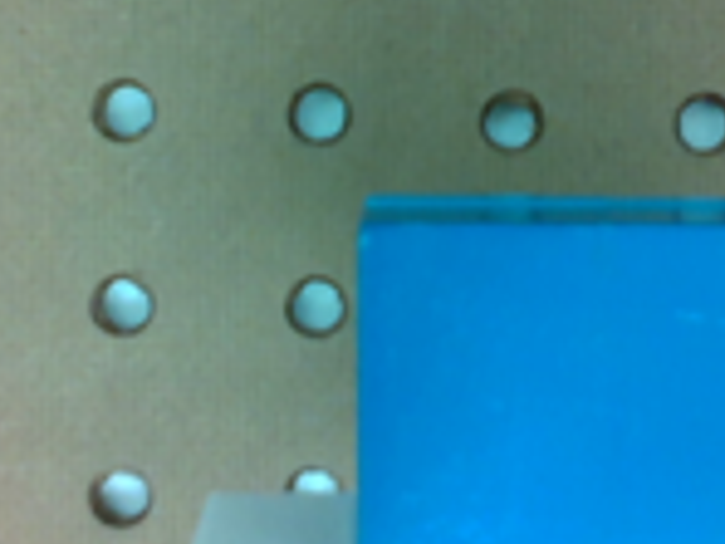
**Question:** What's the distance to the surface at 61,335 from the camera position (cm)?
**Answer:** 19.3 cm.

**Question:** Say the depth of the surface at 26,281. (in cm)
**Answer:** 19.2 cm.

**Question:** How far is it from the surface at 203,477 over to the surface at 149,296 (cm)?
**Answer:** 2.4 cm.

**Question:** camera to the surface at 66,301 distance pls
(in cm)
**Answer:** 19.2 cm.

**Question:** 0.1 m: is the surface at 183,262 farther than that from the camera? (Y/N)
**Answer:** Y.

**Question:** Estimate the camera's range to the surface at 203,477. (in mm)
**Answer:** 196 mm.

